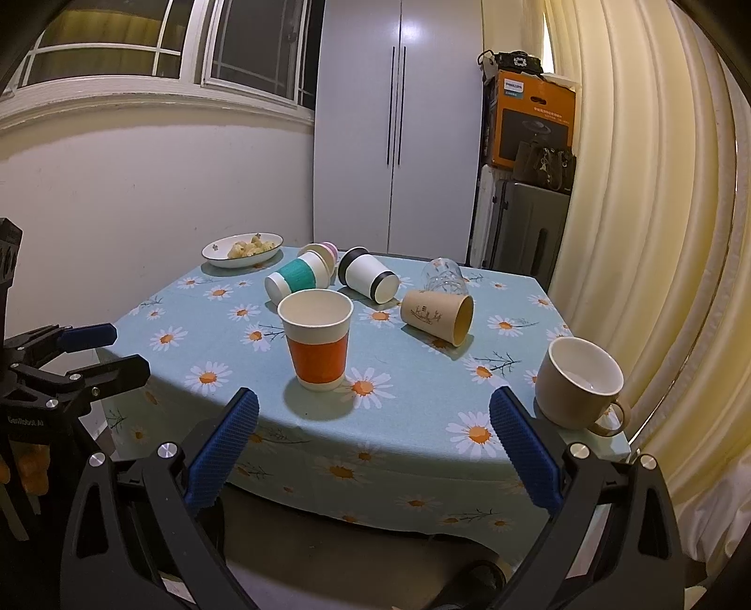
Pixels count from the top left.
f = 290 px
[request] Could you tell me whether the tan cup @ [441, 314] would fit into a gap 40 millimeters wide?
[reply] No.
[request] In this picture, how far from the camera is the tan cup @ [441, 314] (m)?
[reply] 0.357 meters.
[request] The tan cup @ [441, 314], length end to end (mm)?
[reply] 103 millimeters.
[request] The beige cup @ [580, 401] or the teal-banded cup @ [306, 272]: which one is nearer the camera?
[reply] The beige cup.
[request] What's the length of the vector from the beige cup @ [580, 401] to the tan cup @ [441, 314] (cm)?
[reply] 19.9 centimeters.
